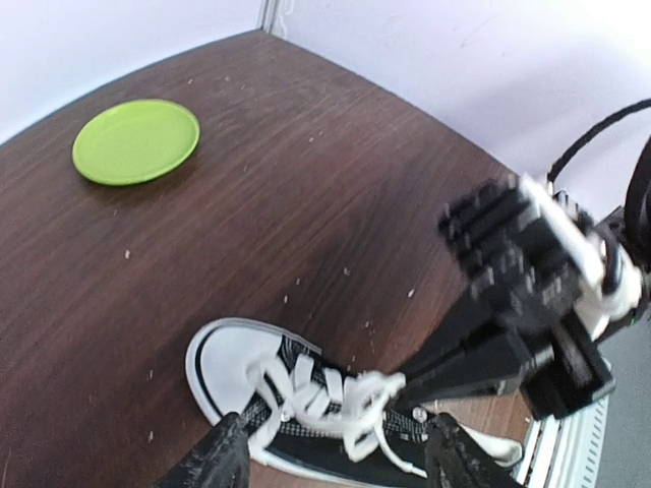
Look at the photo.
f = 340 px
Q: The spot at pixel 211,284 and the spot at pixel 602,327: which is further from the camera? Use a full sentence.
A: Of the spot at pixel 211,284 and the spot at pixel 602,327, the one with the larger depth is the spot at pixel 211,284.
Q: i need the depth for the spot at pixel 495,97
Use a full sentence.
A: The spot at pixel 495,97 appears at a camera distance of 0.531 m.
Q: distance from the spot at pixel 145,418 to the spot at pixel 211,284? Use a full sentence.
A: Measured in 3D, the distance from the spot at pixel 145,418 to the spot at pixel 211,284 is 0.125 m.
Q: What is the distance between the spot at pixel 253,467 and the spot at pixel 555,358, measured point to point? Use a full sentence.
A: Measured in 3D, the distance from the spot at pixel 253,467 to the spot at pixel 555,358 is 0.207 m.
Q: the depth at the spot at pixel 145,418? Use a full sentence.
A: The distance from the camera to the spot at pixel 145,418 comes out to 0.205 m.
